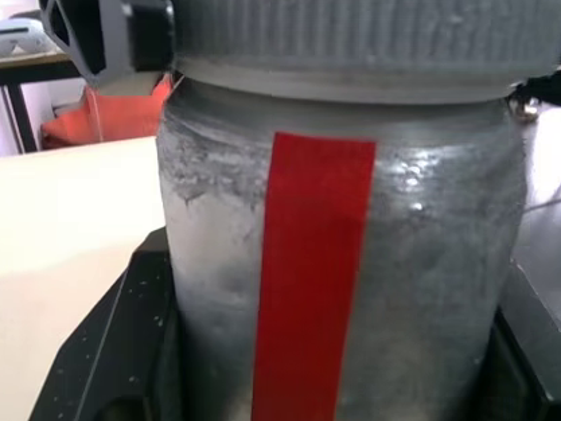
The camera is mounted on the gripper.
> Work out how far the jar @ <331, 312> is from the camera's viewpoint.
About 5.8 cm.
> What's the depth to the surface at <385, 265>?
About 5.7 cm.
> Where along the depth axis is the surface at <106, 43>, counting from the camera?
About 6.2 cm.
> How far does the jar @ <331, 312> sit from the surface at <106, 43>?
About 4.1 cm.
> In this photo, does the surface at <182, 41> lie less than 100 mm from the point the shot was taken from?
Yes.
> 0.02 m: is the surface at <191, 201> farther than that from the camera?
Yes.
